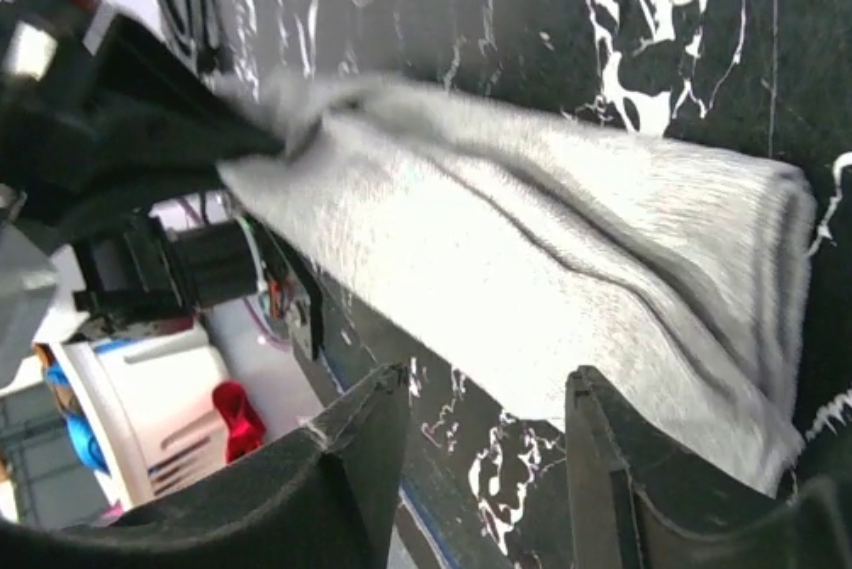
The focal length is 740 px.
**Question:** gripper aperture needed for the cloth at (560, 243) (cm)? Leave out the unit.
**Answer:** 9.0

